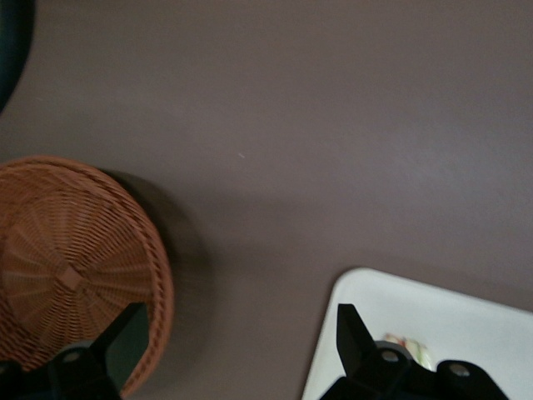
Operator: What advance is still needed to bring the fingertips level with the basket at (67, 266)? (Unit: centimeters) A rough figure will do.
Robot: 23 centimeters
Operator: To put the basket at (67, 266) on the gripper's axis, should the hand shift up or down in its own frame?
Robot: Down
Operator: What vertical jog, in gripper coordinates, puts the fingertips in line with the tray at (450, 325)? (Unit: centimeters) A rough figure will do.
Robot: Down by 11 centimeters
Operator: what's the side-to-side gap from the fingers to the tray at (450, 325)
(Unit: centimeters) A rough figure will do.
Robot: Right by 21 centimeters
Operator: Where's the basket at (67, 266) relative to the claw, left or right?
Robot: Left
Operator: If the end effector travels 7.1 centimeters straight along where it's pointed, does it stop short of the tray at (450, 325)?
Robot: Yes
